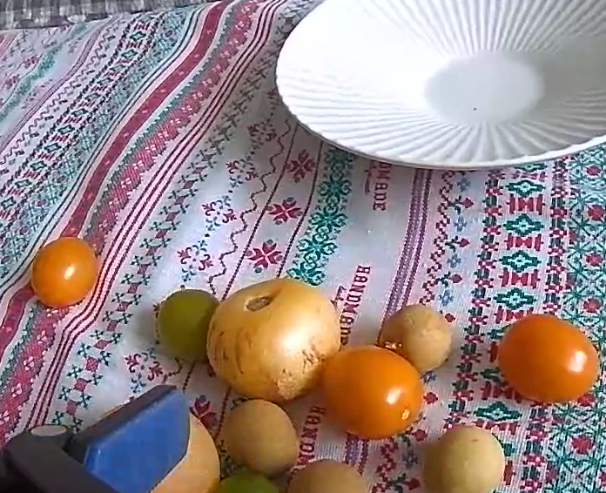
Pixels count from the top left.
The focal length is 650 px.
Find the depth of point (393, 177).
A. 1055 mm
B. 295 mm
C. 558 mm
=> B
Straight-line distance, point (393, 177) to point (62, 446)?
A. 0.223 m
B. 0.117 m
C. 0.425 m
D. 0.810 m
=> A
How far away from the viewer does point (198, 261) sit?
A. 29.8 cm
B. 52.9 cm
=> A
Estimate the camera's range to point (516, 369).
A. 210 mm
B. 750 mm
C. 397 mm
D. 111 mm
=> A
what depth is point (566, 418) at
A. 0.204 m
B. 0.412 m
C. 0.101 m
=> A
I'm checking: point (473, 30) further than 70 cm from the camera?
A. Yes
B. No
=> B
